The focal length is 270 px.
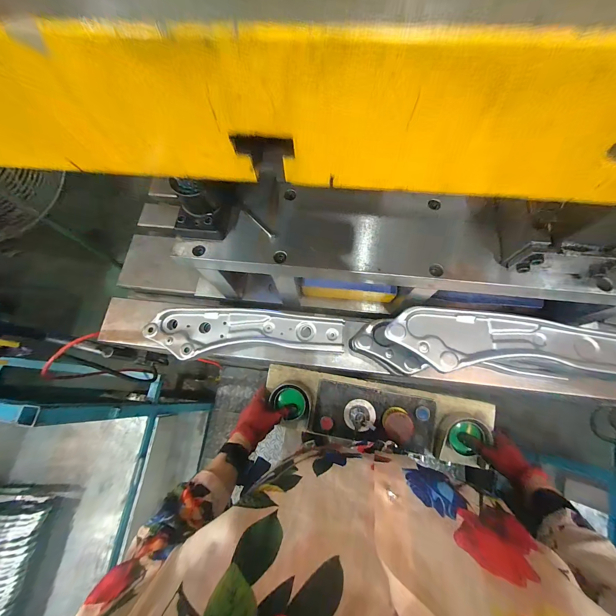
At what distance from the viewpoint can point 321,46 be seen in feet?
0.402

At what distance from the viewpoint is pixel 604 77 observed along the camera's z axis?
119 mm

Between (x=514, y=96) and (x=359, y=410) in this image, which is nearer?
(x=514, y=96)

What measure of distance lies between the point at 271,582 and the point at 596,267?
53.5 centimetres

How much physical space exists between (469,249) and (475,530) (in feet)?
1.258

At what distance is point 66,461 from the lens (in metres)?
0.837

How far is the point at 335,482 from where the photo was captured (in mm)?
256

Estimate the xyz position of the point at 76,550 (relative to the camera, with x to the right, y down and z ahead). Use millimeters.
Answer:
(-671, 702, 782)

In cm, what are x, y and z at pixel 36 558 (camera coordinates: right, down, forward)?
(-74.1, 68.1, 73.5)

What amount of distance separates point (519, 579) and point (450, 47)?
312mm

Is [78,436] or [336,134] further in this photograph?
[78,436]

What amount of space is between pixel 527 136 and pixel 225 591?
13.17 inches

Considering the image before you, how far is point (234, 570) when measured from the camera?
189 mm

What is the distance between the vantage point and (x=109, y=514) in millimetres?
832

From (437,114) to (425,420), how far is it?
0.574 m

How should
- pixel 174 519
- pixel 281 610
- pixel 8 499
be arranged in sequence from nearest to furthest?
pixel 281 610 → pixel 174 519 → pixel 8 499

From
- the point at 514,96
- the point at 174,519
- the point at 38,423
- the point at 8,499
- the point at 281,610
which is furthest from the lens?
the point at 8,499

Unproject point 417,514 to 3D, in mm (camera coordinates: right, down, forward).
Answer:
(90, 169, 220)

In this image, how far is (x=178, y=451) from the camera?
130.9 centimetres

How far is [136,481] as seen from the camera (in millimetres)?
841

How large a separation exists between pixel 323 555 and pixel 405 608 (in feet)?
0.197

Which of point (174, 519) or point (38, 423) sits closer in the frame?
point (174, 519)

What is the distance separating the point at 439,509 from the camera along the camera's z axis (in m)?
0.224
